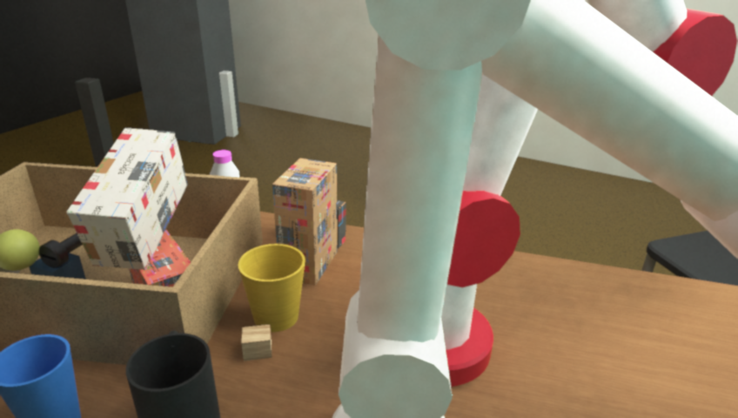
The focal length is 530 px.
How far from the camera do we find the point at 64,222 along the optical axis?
92.1 cm

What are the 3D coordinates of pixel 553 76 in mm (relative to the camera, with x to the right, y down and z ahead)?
(117, -84, 335)

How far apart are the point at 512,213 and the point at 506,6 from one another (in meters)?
0.291

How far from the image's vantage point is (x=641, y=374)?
0.655m

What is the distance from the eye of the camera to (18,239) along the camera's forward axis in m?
0.711

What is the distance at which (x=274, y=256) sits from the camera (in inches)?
28.72

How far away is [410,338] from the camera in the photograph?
0.429 m

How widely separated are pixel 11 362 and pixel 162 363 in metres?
0.146

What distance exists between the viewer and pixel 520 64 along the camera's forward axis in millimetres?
331

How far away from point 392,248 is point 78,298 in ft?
1.372

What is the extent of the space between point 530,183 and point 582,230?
19.63 inches

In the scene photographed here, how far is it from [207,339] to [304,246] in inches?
7.21

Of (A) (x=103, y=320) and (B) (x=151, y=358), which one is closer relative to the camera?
(B) (x=151, y=358)

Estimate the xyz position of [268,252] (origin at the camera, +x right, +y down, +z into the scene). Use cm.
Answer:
(-13.8, 6.0, 72.6)

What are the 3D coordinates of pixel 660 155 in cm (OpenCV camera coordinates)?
(20.6, -3.8, 37.1)

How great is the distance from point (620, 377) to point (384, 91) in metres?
0.512

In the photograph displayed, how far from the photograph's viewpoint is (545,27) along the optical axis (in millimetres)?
319

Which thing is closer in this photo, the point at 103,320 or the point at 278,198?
the point at 103,320

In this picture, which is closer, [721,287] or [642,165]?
[642,165]

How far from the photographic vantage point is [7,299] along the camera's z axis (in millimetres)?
619

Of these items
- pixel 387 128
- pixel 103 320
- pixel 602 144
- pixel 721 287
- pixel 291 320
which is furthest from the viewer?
pixel 721 287

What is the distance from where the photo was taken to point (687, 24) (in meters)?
0.558

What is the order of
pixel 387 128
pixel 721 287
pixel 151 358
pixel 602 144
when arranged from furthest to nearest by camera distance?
pixel 721 287 → pixel 151 358 → pixel 602 144 → pixel 387 128
